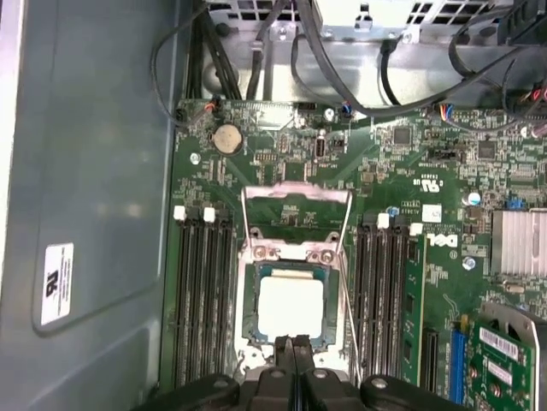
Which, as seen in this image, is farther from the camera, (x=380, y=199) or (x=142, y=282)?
(x=380, y=199)

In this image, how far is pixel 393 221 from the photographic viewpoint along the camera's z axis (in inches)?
8.75

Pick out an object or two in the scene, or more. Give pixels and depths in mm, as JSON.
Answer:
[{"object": "round coin battery", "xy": [227, 138], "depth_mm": 239}]

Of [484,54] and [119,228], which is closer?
[119,228]

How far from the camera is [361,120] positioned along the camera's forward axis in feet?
0.786

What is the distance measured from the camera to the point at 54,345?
0.135 metres

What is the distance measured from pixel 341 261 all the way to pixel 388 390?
5.31 inches

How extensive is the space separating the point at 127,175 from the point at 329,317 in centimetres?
15.8

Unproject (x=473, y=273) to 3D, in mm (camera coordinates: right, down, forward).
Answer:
(138, 44, 230)

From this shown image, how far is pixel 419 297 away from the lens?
20.4cm

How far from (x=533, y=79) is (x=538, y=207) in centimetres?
9.5

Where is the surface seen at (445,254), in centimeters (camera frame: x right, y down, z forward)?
(12.0, 3.1, 23.2)

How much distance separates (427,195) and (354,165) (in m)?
0.055

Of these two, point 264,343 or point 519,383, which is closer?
point 519,383

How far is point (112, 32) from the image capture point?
16.4cm

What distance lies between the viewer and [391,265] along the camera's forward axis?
23.0cm

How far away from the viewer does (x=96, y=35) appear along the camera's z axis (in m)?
0.152

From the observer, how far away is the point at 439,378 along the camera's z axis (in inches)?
8.98
